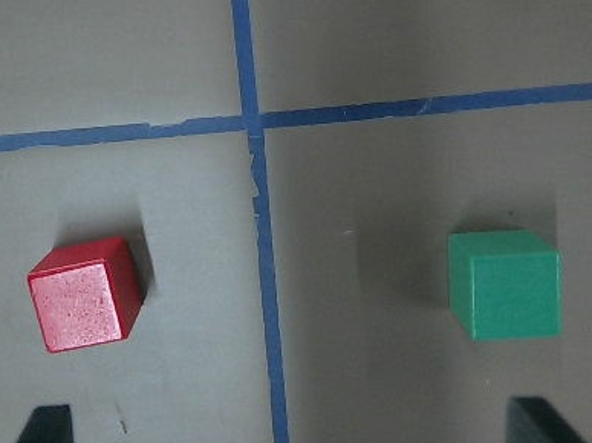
(1) State the lateral offset of the green block with respect to the gripper tips.
Solution: 13.7 centimetres right
(2) How far in front of the end effector tip, along its axis, is the green block?
Solution: about 22.8 centimetres
